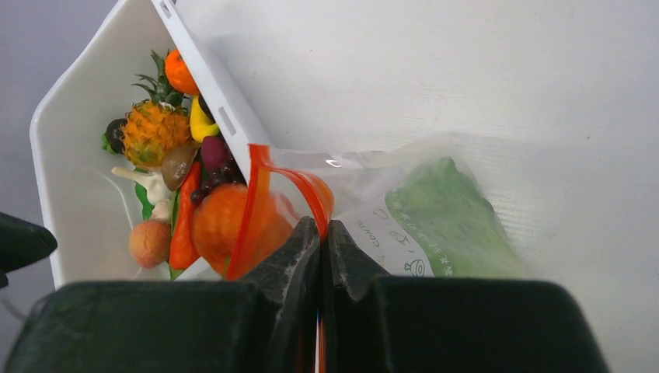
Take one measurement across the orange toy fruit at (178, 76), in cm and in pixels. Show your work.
Physical size ≈ 6.1 cm
Edge pixels: (168, 55), (188, 94)
Apparent size = sqrt((188 - 168)^2 + (94 - 55)^2) = 44 px
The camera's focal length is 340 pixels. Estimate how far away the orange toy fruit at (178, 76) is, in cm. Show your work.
Depth = focal length * physical size / apparent size = 340 * 6.1 / 44 = 47.1 cm
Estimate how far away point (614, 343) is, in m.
0.273
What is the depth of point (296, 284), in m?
0.079
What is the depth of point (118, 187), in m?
0.563
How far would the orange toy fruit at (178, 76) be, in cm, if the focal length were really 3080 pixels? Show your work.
Depth = focal length * physical size / apparent size = 3080 * 6.1 / 44 = 427.0 cm
